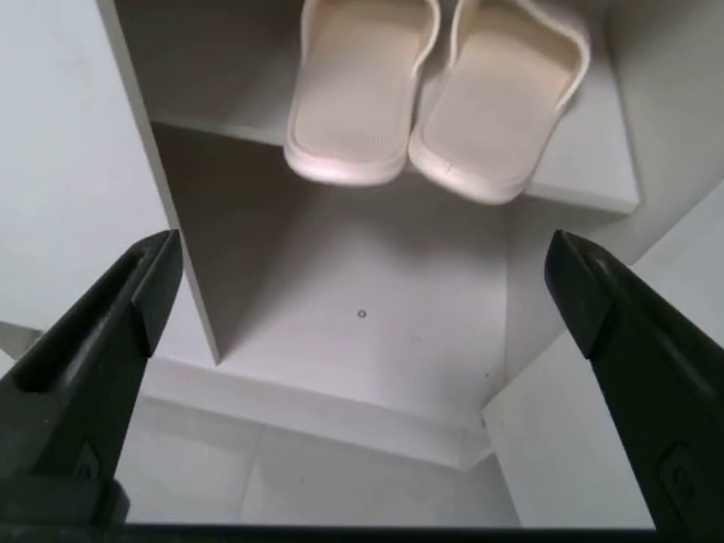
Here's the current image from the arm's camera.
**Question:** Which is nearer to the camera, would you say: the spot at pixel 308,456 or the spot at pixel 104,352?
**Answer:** the spot at pixel 104,352

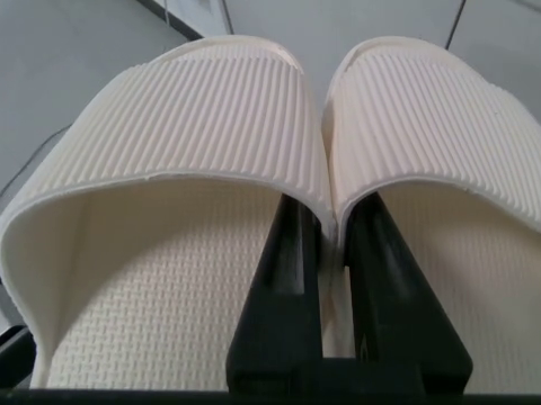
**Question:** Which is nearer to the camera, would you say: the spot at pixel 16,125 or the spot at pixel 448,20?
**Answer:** the spot at pixel 448,20

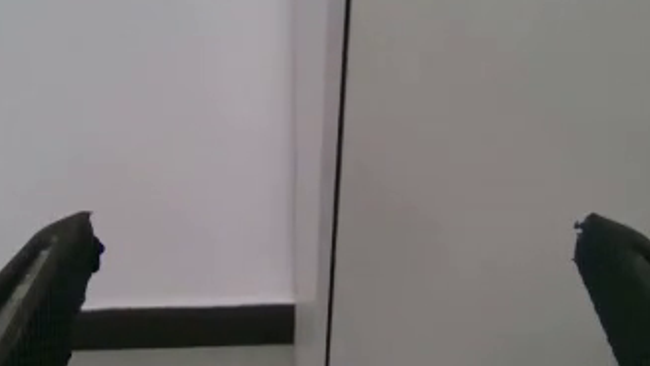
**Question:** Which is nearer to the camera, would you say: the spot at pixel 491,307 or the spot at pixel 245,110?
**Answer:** the spot at pixel 491,307

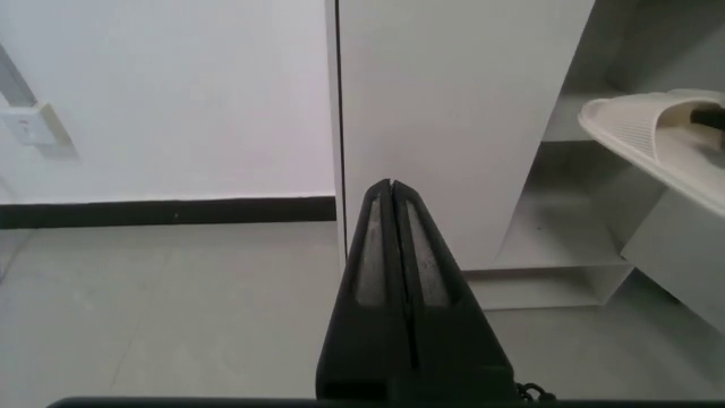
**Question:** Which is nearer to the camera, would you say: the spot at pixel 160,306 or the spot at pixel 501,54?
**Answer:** the spot at pixel 501,54

